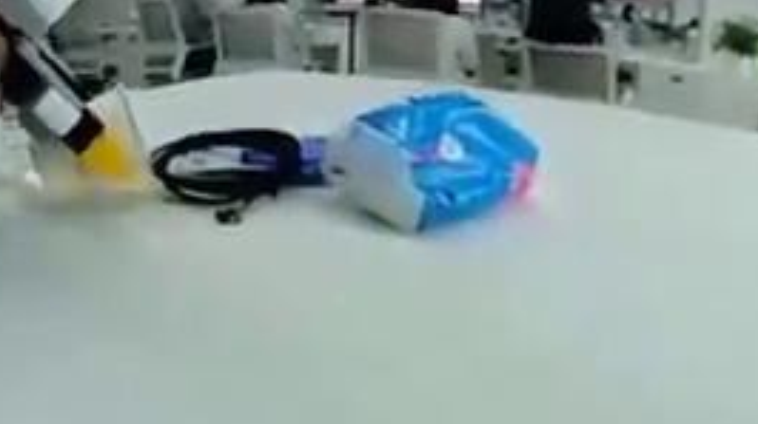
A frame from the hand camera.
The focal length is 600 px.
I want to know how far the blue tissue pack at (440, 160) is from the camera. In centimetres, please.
42.5
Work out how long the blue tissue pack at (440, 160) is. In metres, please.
0.152
